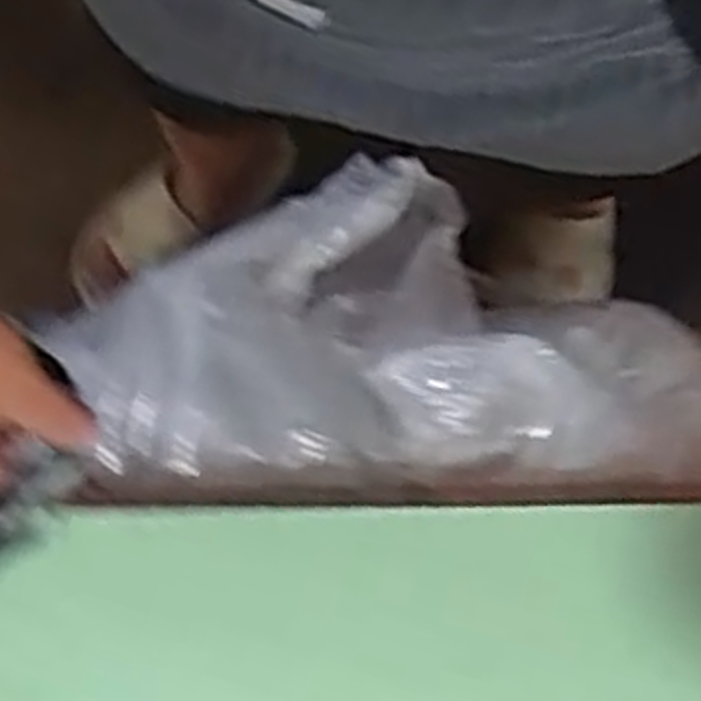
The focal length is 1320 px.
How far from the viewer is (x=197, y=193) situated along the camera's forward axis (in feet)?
4.254

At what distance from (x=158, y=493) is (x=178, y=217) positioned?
0.601m

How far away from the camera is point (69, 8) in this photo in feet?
5.394

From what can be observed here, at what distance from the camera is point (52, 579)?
2.347 feet

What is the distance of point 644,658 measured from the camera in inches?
27.76

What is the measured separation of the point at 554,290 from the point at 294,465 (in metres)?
0.541

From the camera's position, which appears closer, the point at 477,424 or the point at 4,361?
the point at 4,361

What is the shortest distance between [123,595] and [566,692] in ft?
0.805

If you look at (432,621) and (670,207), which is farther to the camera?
(670,207)

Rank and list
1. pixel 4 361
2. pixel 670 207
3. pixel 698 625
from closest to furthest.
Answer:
1. pixel 4 361
2. pixel 698 625
3. pixel 670 207

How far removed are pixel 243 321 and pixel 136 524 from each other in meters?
0.139

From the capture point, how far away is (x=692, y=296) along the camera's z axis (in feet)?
4.435

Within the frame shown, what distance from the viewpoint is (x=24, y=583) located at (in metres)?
0.712

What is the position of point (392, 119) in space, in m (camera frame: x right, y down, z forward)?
(0.021, -0.115, 0.653)

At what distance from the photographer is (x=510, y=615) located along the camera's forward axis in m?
0.717

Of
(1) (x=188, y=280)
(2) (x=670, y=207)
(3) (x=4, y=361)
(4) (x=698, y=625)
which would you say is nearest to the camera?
(3) (x=4, y=361)

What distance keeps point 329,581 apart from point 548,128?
0.900ft

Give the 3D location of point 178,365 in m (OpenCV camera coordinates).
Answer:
(-0.101, 0.009, 0.772)

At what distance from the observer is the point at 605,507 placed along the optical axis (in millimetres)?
730

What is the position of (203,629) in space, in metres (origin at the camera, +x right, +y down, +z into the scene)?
(-0.080, 0.153, 0.722)

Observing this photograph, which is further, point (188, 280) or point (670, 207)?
point (670, 207)

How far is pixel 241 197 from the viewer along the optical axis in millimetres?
1298

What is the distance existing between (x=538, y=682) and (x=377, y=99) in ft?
1.053
